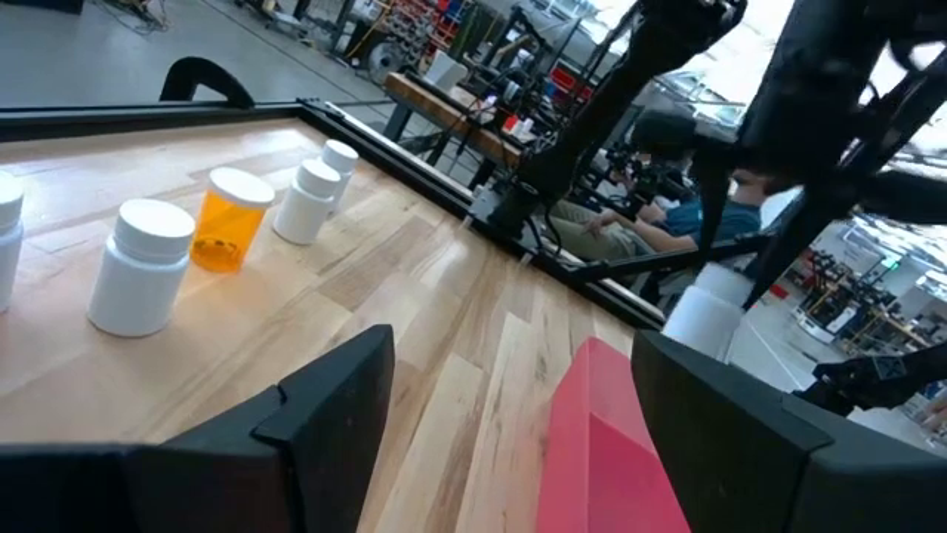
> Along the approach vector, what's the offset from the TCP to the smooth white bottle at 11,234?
116 millimetres
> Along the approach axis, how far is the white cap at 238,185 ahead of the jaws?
241 millimetres
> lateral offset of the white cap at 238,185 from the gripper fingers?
left by 180 millimetres
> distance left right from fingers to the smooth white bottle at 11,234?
left by 228 millimetres
